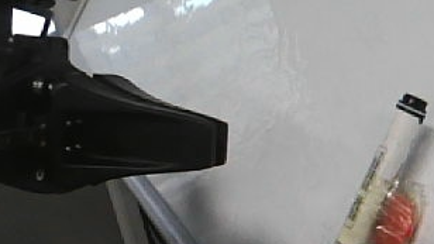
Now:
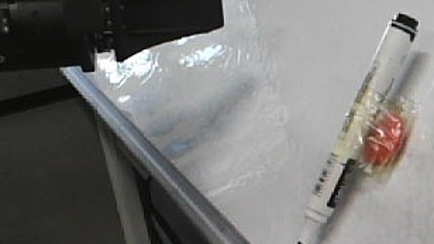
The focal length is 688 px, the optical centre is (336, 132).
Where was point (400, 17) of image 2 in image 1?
[408, 98]
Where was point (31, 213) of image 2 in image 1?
[25, 217]
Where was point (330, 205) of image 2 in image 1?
out of view
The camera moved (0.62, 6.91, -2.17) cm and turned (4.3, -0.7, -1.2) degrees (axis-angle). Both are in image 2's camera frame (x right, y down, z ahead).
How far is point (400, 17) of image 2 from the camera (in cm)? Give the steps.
Match in image 1: (408, 98)
Lens distortion: small
Without the rotation = (408, 98) rotated by (-4.3, 0.7, 1.2) degrees = (417, 151)
Disparity in y = 151 - 17 = 134 px
Pixels from centre = 151 - 132 = 19 px
Depth = (focal length · move down - pixels from centre · move ahead) / disparity = (688 · 6.91 - 19 · (-2.17)) / 134 = (4754.08 - (-41.23)) / 134 = 4795.31 / 134 = 35.8 cm
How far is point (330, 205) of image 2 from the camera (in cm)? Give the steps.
Match in image 1: out of view, so can't triangulate
Depth by eye ≈ 36.7 cm
